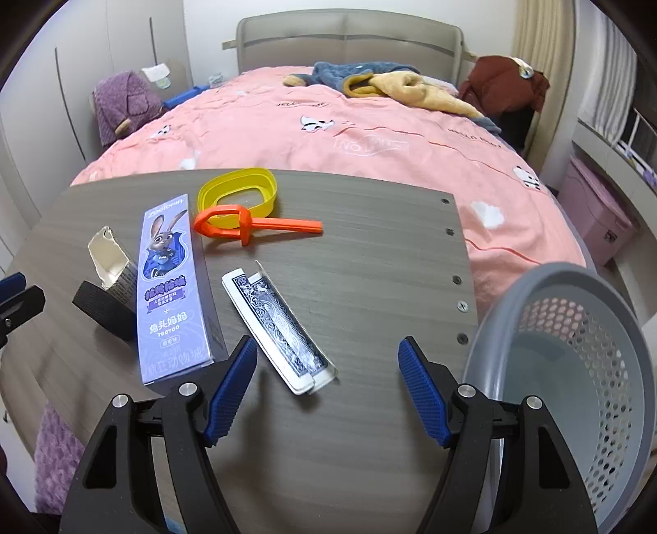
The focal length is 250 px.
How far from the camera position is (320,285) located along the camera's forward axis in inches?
6.40

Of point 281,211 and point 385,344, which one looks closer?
point 385,344

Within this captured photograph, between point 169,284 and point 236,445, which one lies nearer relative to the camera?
point 236,445

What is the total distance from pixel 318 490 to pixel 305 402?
0.05m

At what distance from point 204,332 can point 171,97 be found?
7.278ft

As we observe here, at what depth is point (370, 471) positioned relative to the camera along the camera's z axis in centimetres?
9.5

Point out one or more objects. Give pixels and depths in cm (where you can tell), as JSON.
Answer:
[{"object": "playing-card pack", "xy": [279, 328], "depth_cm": 13.8}, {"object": "orange clip", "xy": [246, 224], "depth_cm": 16.8}, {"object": "lilac storage box", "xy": [595, 217]}, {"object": "grey mesh basket", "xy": [575, 369]}, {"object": "yellow ring", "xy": [238, 192]}]

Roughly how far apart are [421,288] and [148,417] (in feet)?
0.54

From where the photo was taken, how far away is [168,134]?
57.2 cm

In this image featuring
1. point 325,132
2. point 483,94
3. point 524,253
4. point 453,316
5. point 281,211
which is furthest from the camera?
point 483,94

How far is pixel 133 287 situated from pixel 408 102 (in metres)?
0.96

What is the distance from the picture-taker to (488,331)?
0.399 ft

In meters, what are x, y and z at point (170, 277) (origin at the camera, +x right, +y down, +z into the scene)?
(-0.092, 0.001, 0.127)

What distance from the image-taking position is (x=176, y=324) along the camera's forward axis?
10.9 centimetres

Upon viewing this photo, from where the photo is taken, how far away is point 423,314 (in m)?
0.15

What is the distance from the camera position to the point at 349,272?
16.9cm

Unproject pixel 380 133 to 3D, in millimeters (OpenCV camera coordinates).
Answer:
(97, -268, 418)

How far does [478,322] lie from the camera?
5.78 inches
